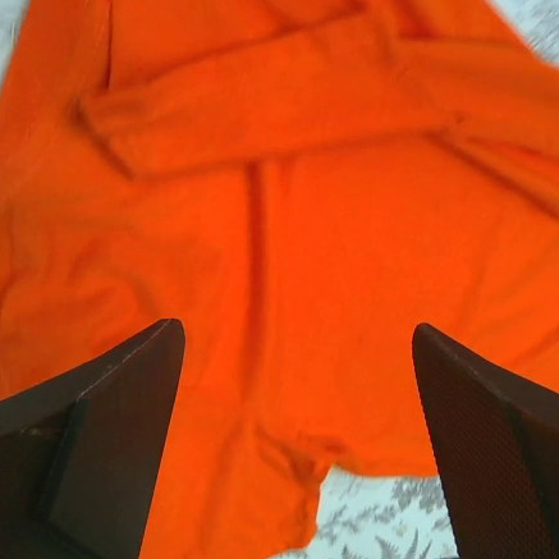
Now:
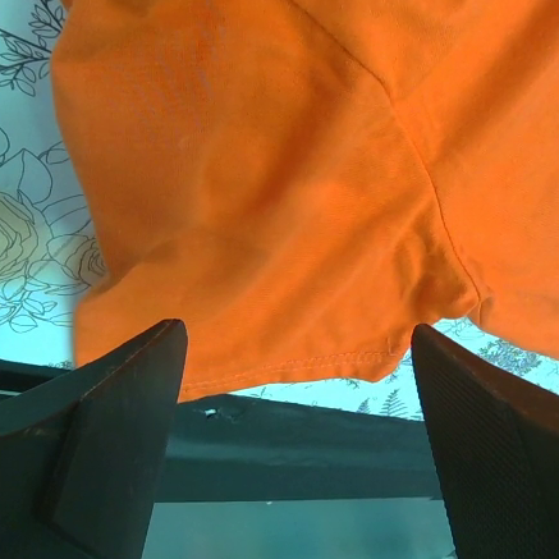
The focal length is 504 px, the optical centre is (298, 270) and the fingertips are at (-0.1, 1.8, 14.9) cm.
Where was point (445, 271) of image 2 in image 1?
[297, 456]
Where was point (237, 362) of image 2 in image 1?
out of view
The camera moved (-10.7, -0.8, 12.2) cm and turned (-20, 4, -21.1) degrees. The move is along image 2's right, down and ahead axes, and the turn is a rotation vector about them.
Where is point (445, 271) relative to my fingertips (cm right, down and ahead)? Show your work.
Match in image 1: (297, 456)
Lens distortion: small
Without the rotation = (297, 456) rotated by (20, -4, 21.1) degrees = (231, 258)
Shift in x = 231 − 445 = -214 px
Pixels from centre = 231 − 298 = -67 px
Depth = (focal length × move right − pixels from centre × move ahead) / shift = (504 × (-10.7) − (-67) × 12.2) / (-214) = (-5392.8 − (-817.4)) / (-214) = -4575.4 / (-214) = 21.4 cm
Right of the camera = (x − centre x) × depth / focal length = (445 − 298) × 21.4 / 504 = 6.2 cm
Down from the camera = (y − centre y) × depth / focal length = (271 − 270) × 21.4 / 504 = 0.0 cm
Offset = (right, down, depth) − fingertips = (6.2, 0.0, 21.4) − (-0.1, 1.8, 14.9) = (6.3, -1.8, 6.5) cm
Is that point where the fingertips would close? no
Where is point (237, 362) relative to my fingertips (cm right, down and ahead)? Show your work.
Match in image 1: out of view, so can't triangulate
Depth by eye ≈ 23.0 cm
Right of the camera = (x − centre x) × depth / focal length = (237 − 298) × 23.0 / 504 = -2.8 cm
Down from the camera = (y − centre y) × depth / focal length = (362 − 270) × 23.0 / 504 = 4.2 cm
Offset = (right, down, depth) − fingertips = (-2.8, 4.2, 23.0) − (-0.1, 1.8, 14.9) = (-2.7, 2.4, 8.1) cm
Is that point where the fingertips would close? no
